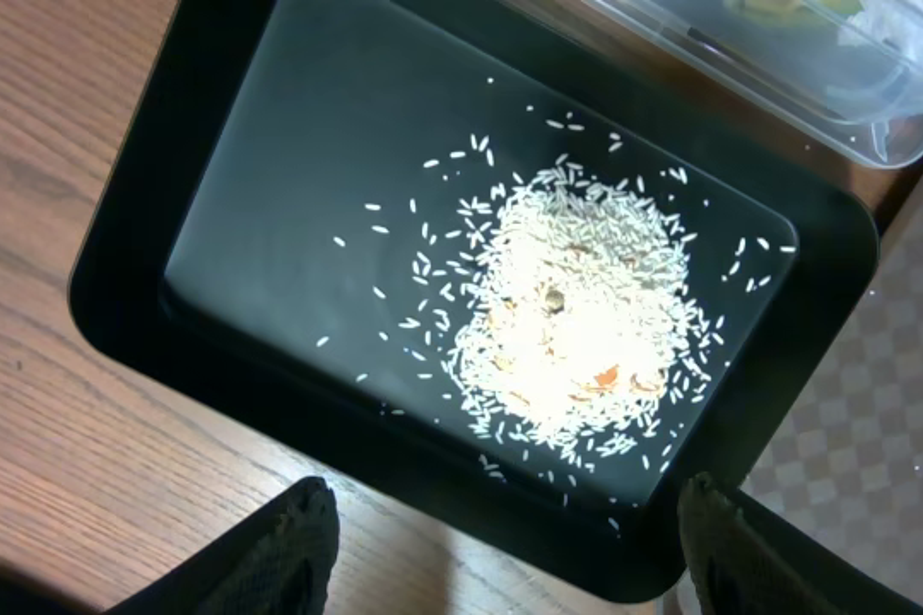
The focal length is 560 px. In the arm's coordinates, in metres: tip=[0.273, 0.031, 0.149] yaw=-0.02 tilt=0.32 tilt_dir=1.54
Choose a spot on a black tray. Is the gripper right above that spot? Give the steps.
Black tray: at (288, 130)
Spot straight below the gripper: (500, 336)
Error right in the picture ≈ -0.093 m
Error up in the picture ≈ 0.089 m
Picture right, in the arm's axes = (cos(yaw), sin(yaw)) = (cos(-0.02), sin(-0.02)) = (1.000, -0.020)
Picture up, in the arm's axes = (-sin(yaw), cos(yaw)) = (0.020, 1.000)
Move = error right × picture right + error up × picture up = -0.093 × (1.000, -0.020) + 0.089 × (0.020, 1.000) = (-0.091, 0.091) m
Goal = tip + move = (0.273, 0.031) + (-0.091, 0.091) = (0.182, 0.122) m
Distance to move = √((-0.091)² + 0.091²) = 0.129 m
Lined up (within 0.02 m)? 0.129 ≥ 0.02, so no
